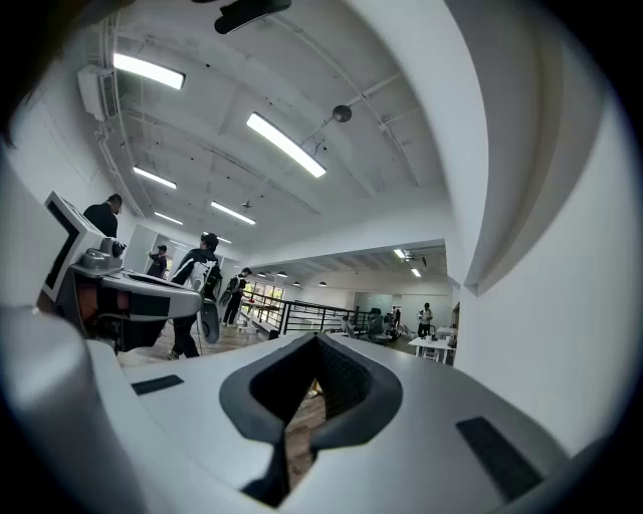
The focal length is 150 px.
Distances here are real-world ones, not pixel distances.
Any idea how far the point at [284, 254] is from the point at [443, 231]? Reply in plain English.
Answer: They're about 3.95 m apart.
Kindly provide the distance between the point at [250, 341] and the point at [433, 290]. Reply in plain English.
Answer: Close to 6.51 m.
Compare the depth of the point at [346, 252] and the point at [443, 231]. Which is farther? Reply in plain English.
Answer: It's the point at [346, 252].
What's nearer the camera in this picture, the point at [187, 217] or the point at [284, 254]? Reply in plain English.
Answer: That would be the point at [284, 254].
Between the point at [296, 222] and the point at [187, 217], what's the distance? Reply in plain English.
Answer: 5.59 m
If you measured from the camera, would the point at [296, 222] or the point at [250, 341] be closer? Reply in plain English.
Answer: Looks like the point at [250, 341].
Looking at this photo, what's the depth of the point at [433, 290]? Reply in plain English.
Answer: Depth: 5.18 m.
